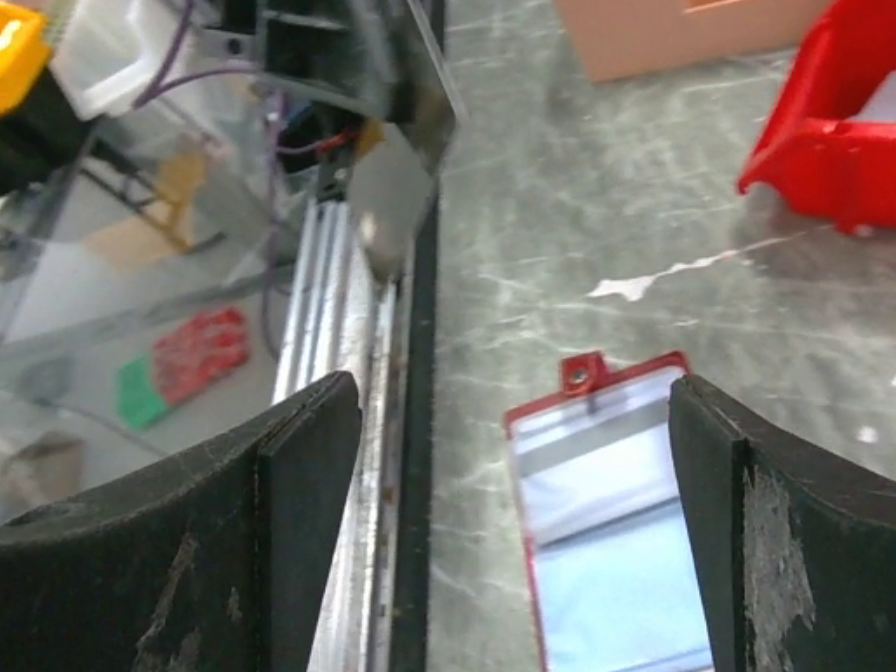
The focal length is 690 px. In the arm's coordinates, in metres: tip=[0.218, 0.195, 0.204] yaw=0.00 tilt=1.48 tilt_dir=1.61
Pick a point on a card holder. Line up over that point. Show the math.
Card holder: at (606, 542)
Where the gripper would land: (710, 571)
Error right in the image: about -0.044 m
Error up in the image: about 0.014 m
Image right, in the arm's axes = (cos(yaw), sin(yaw)) = (cos(0.00), sin(0.00)) = (1.000, 0.000)
Image up, in the arm's axes = (-sin(yaw), cos(yaw)) = (0.000, 1.000)
Move = error right * image right + error up * image up = -0.044 * (1.000, 0.000) + 0.014 * (0.000, 1.000) = (-0.044, 0.014) m
Goal = tip + move = (0.218, 0.195) + (-0.044, 0.014) = (0.174, 0.209) m
Length of the move = sqrt((-0.044)^2 + 0.014^2) = 0.046 m
Lined up before the move (within 0.02 m)? 0.046 >= 0.02, so no
